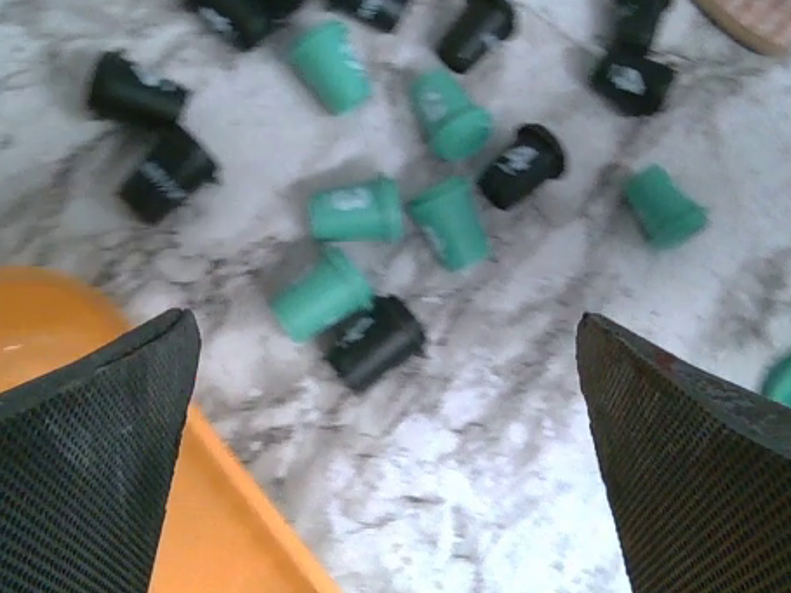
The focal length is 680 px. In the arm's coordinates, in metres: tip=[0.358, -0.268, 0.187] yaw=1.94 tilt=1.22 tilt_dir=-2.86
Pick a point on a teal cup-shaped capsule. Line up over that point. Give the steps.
Teal cup-shaped capsule: pixel (360, 211)
Spot straight below the gripper: (283, 404)
Error right in the picture ≈ 0.029 m
Error up in the picture ≈ 0.086 m
Picture right, in the arm's axes = (cos(yaw), sin(yaw)) = (cos(1.94), sin(1.94)) = (-0.361, 0.933)
Picture up, in the arm's axes = (-sin(yaw), cos(yaw)) = (-0.933, -0.361)
Move = error right × picture right + error up × picture up = 0.029 × (-0.361, 0.933) + 0.086 × (-0.933, -0.361) = (-0.091, -0.004) m
New position = tip + move = (0.358, -0.268) + (-0.091, -0.004) = (0.267, -0.272) m
Length of the move = √((-0.091)² + (-0.004)²) = 0.091 m
Lined up before moving (within 0.02 m)? 0.091 ≥ 0.02, so no
